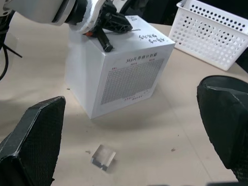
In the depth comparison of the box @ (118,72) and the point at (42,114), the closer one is the point at (42,114).
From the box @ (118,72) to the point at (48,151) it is 28 cm.
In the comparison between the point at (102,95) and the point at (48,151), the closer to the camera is the point at (48,151).
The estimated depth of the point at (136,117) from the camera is 42 cm.
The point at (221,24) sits 61 cm from the camera.
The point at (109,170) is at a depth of 31 cm.
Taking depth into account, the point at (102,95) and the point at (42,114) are 29 cm apart.
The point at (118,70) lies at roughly 35 cm from the camera.
